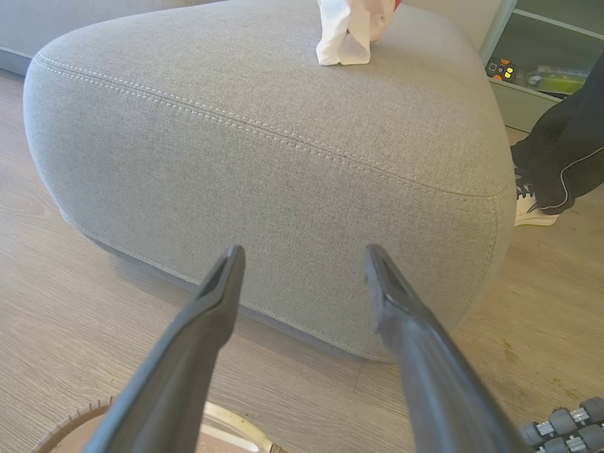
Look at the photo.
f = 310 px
Looking at this photo, what's the depth of the surface at column 89, row 86 in centimeters? Answer in JSON. -> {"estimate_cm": 30.0}
The surface at column 555, row 91 is how far from the camera in centimeters? Answer in JSON. -> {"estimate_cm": 126.8}
Is it the surface at column 330, row 348 or the surface at column 187, row 228 that's closer to the camera? Answer in JSON. -> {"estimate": "surface at column 187, row 228"}
Tell me if the surface at column 340, row 171 is beyond 10 centimeters from the camera. Answer in JSON. -> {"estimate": true}
Not the pixel distance, the real one: how far is the surface at column 555, row 91 from the surface at column 340, row 171 in centimeters? Answer in JSON. -> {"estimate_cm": 158.9}
If I'm looking through this camera, how far away is the surface at column 479, row 218 in centimeters? Answer in JSON. -> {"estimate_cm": 24.8}
